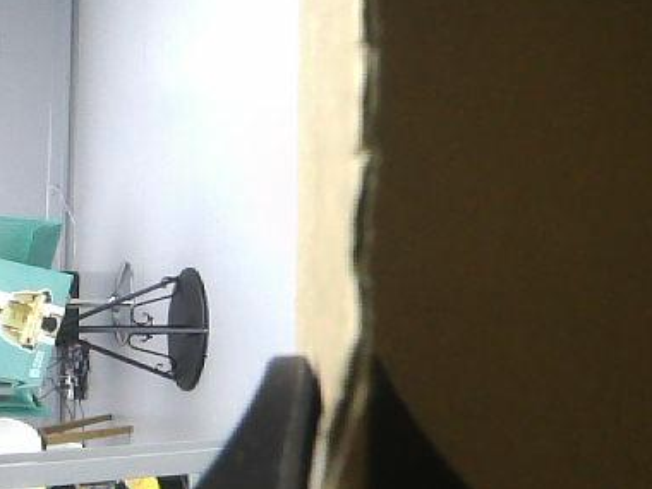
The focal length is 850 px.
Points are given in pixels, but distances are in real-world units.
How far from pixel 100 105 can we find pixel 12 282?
48.27 inches

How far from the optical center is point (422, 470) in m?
0.087

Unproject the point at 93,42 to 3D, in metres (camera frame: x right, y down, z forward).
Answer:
(-1.137, -0.993, 4.102)

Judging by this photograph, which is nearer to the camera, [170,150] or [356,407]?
[356,407]

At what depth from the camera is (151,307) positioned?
136.45 inches

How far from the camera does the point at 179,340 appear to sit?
3.253 metres

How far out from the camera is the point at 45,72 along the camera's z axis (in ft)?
13.736

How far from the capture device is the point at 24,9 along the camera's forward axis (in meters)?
4.137

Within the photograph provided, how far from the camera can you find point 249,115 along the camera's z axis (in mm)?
2744

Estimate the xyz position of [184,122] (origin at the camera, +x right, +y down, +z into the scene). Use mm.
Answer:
(-536, -463, 3186)

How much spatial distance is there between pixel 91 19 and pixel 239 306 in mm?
2050

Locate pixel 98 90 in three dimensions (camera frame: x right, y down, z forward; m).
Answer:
(-1.087, -0.741, 4.021)

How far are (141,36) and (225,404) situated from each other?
1626 mm

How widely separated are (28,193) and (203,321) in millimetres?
1618

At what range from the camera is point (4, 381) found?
321.1cm

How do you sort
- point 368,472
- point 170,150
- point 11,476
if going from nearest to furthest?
point 368,472 < point 11,476 < point 170,150

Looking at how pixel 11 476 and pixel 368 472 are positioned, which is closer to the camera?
pixel 368 472

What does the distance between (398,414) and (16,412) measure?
134.69 inches

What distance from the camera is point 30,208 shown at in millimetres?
4185

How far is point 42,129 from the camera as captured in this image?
13.750ft

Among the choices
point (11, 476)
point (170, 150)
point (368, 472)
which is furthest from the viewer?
point (170, 150)

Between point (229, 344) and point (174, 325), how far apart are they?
49.3cm
